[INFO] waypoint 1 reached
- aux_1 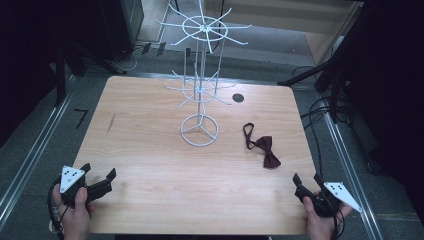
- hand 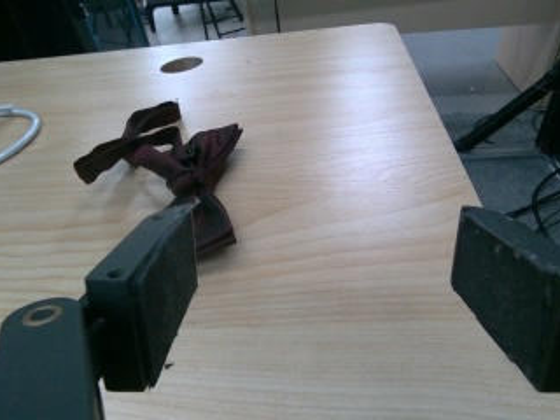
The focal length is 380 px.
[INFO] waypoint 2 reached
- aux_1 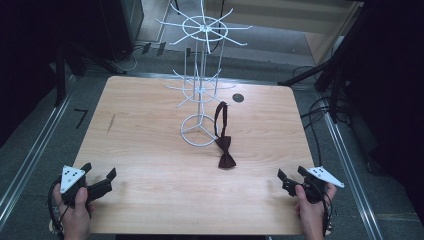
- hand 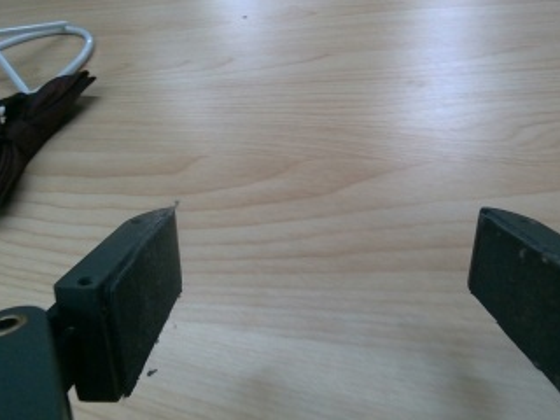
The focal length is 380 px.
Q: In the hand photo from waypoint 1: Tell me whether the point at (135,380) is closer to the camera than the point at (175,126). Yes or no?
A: Yes
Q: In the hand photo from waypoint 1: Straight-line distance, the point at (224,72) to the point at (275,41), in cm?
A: My estimate is 10.1 centimetres.
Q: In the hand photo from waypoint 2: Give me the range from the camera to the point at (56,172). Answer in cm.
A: Estimated at 21.2 centimetres.
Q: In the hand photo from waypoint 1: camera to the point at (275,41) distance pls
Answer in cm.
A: Estimated at 46.1 centimetres.
